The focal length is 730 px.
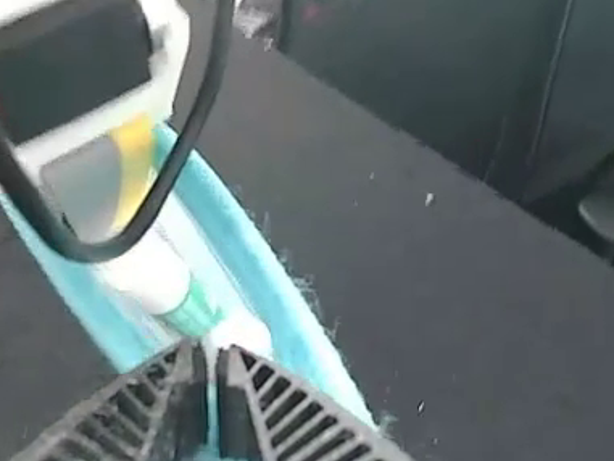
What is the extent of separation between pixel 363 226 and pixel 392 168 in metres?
0.06

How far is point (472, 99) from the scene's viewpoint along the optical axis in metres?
0.70

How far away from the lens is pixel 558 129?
684mm

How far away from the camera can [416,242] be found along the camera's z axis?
0.42m

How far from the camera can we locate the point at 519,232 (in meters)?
0.45

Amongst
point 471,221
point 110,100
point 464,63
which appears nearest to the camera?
point 110,100

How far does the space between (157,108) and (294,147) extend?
0.31m

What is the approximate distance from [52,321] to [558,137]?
51.8 centimetres

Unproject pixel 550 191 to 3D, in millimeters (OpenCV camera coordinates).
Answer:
(237, -39, 732)

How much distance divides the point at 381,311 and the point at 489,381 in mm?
61

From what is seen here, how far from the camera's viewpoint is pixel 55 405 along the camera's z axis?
0.983 ft

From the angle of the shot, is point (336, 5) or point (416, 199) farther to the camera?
point (336, 5)

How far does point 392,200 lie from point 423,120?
315mm

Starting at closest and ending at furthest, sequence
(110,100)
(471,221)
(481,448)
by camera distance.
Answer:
(110,100) → (481,448) → (471,221)

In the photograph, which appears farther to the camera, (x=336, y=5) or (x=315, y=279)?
(x=336, y=5)

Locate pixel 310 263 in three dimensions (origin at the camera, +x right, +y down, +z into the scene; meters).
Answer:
(0.002, 0.018, 0.393)

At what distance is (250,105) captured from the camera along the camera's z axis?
48.9 cm

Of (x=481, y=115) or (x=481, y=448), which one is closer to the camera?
(x=481, y=448)

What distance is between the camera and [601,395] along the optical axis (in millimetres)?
367

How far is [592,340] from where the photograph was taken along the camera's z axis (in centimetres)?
39.2

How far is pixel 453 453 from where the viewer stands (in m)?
0.33

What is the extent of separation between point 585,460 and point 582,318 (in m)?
0.09

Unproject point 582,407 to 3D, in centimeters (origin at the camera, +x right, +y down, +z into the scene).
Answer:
(13.1, 8.4, 35.9)
